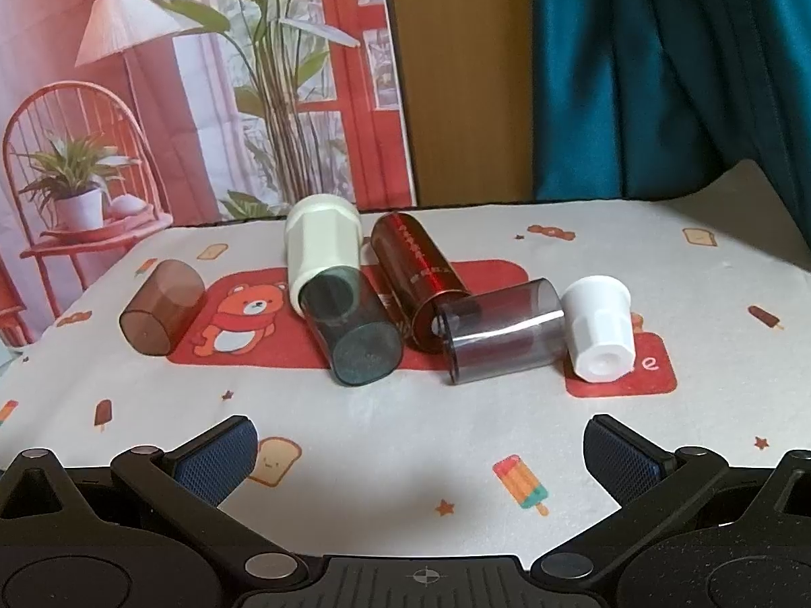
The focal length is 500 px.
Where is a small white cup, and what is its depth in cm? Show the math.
Position in the image: (595, 301)
Opposite edges: (594, 276), (603, 382)
Span in the image = √((603 − 594)² + (382 − 276)²) = 106 px
True span ≈ 8.4 cm
Depth = focal length × true span / span in the image = 500 × 8.4 / 106 = 39.6 cm
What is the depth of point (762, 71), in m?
0.370
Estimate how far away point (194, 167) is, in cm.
86.7
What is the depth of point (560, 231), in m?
0.590
